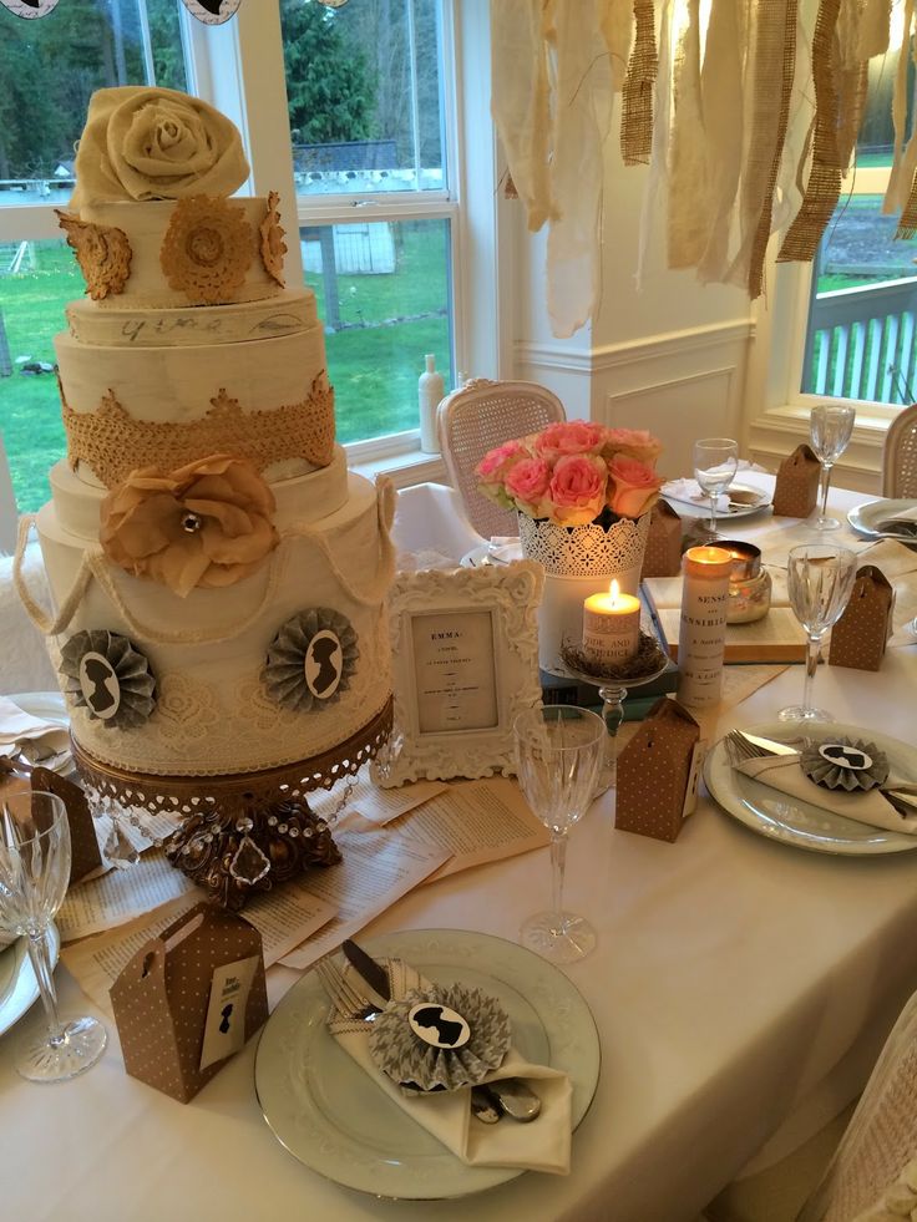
Question: i need the depth for the multi-tier wedding cake at <203, 472>
Answer: roughly 1074 millimetres

Question: Roughly how far is the spot at pixel <353, 845> from the multi-tier wedding cake at <203, 472> in the actual scene?
Answer: roughly 407 millimetres

Question: From the camera, how far is the wine glass at <558, 806>?
Answer: roughly 1116 millimetres

